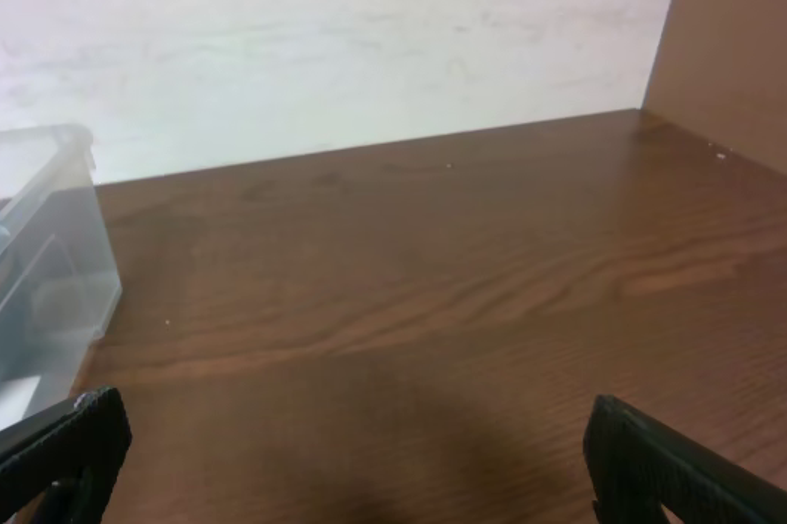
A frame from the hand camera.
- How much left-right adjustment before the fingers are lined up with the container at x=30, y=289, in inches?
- left: 7.1 in
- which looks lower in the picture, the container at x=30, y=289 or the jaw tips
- the jaw tips
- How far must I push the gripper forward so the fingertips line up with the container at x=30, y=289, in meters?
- ~0.163 m
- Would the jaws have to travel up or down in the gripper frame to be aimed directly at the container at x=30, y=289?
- down
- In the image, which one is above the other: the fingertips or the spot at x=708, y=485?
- the fingertips
